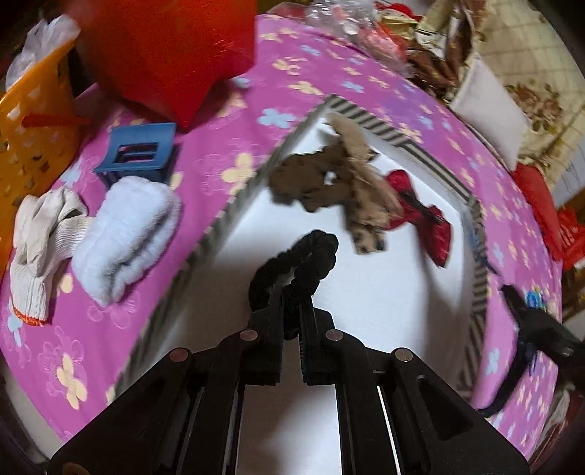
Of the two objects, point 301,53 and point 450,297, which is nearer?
point 450,297

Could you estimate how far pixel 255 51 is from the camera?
0.166 m

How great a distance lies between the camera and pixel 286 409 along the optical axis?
10.9 cm

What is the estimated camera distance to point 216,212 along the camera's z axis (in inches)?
6.04

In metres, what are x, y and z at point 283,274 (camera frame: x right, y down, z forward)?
(-0.004, 0.022, 0.135)

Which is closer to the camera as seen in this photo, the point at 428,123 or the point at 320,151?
the point at 320,151

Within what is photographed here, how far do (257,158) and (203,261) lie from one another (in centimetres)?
10.2

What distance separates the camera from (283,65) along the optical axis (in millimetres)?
275

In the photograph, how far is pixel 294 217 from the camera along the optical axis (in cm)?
16.5

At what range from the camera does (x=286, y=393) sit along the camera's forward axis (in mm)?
113

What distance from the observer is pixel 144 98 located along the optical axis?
13.2 cm

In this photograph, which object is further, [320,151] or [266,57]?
[266,57]

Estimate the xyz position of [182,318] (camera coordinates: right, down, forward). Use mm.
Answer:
(-63, 47, 117)

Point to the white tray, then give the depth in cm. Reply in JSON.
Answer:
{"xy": [384, 292], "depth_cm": 15.9}

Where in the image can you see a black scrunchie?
(296, 263)

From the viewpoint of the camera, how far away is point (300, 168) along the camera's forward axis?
0.153 metres

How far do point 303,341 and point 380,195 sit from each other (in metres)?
0.113

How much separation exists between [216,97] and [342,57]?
37.0 centimetres

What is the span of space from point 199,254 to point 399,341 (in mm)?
153
